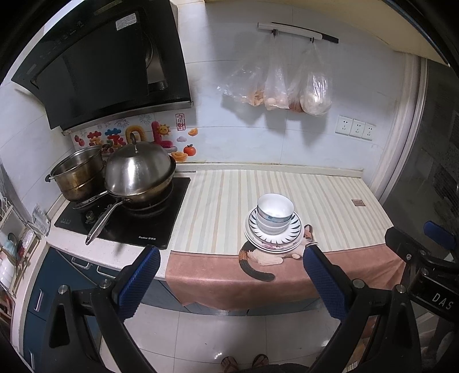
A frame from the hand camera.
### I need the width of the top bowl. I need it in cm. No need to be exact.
11 cm

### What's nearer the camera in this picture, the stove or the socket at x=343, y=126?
the stove

